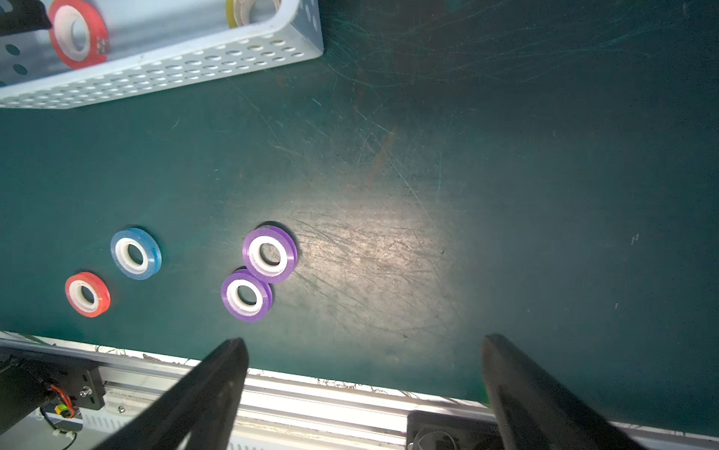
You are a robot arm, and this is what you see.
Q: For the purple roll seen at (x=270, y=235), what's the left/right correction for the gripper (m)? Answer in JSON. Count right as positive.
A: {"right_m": -0.084}
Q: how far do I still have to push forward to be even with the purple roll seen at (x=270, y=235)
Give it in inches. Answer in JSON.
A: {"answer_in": 5.6}
